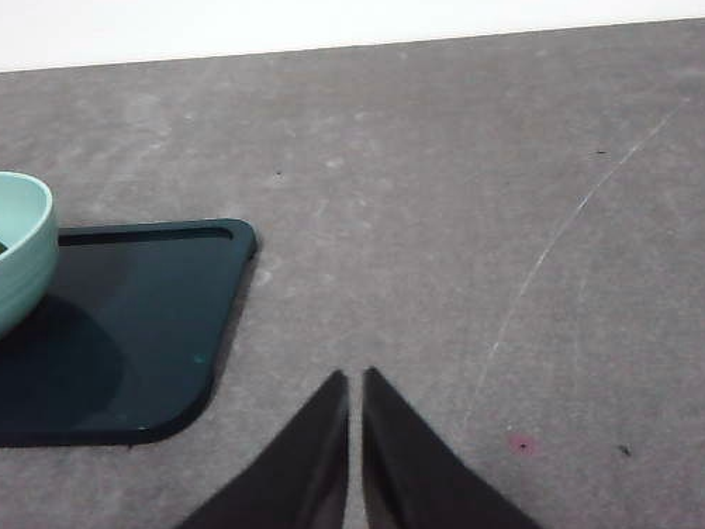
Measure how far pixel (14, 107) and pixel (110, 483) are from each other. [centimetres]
About 48.6 centimetres

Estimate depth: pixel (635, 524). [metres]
About 0.219 metres

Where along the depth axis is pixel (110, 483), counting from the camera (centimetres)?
About 25.3 centimetres

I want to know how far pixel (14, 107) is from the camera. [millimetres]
About 609 millimetres

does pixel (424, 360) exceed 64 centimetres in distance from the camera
No

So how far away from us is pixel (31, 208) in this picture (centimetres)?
About 33.8 centimetres

